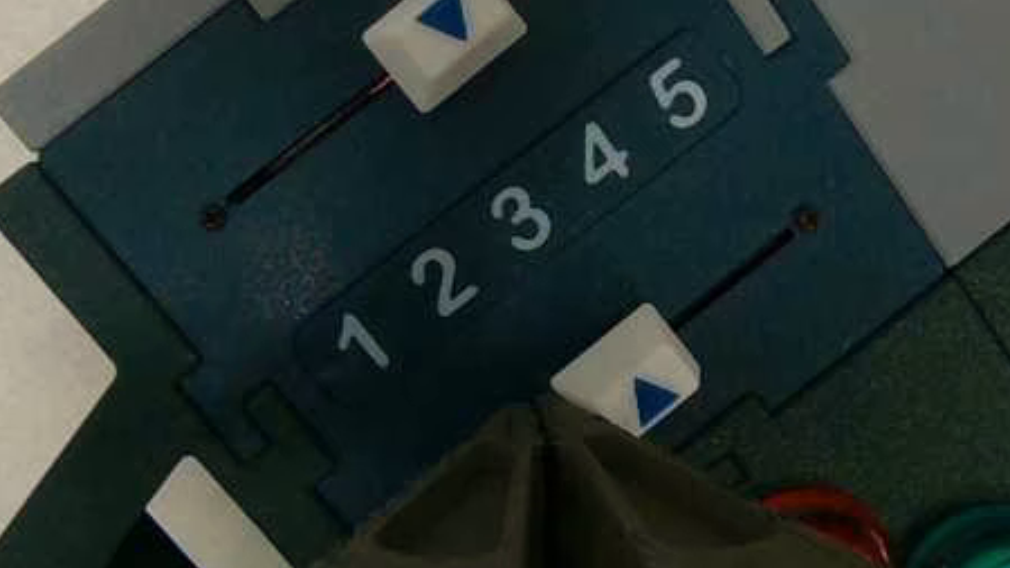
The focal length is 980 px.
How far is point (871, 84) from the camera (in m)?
0.15
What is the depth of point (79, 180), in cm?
13.6
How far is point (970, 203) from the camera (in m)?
0.15
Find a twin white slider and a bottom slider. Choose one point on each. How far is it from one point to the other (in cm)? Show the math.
Twin white slider: at (445, 30), depth ~ 12.5 cm
Bottom slider: at (625, 369), depth ~ 14.1 cm
Gap across the image ~ 5.2 cm
Depth gap = 14.1 - 12.5 = 1.6 cm
Total distance = sqrt(gap across the image**2 + depth gap**2) = sqrt(5.2**2 + 1.6**2) = 5.4 cm
